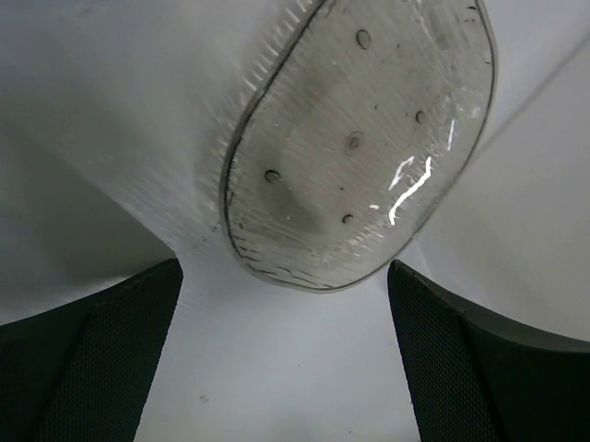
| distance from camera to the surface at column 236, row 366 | 21.1 cm. |
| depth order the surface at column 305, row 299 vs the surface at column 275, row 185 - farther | The surface at column 305, row 299. |
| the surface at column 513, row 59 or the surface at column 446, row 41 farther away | The surface at column 513, row 59. |
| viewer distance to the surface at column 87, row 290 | 13.0 cm. |
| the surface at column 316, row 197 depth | 17.6 cm. |
